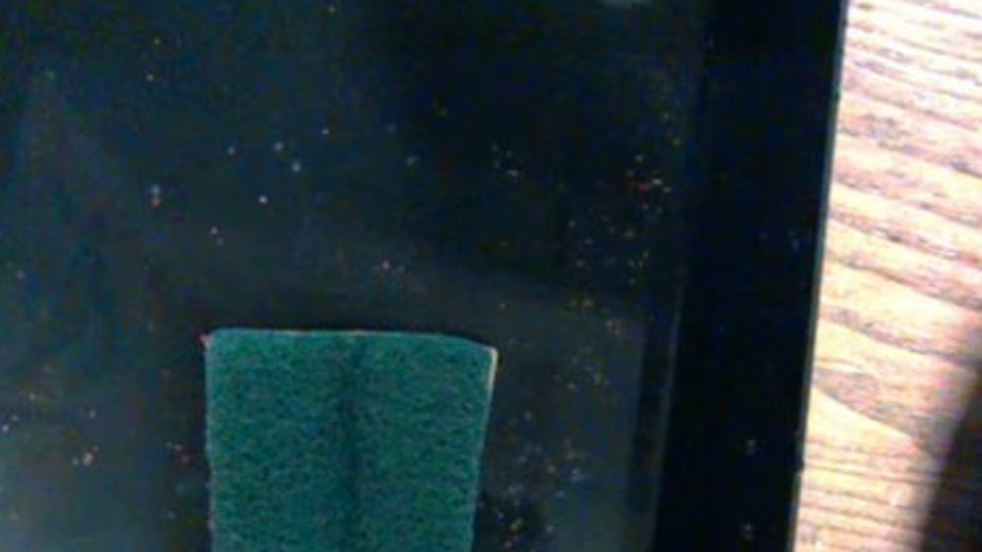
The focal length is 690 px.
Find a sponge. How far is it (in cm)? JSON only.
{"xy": [347, 412], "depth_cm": 14.3}
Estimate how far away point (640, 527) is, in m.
0.15
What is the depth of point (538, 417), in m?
0.15
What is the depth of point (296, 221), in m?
0.15
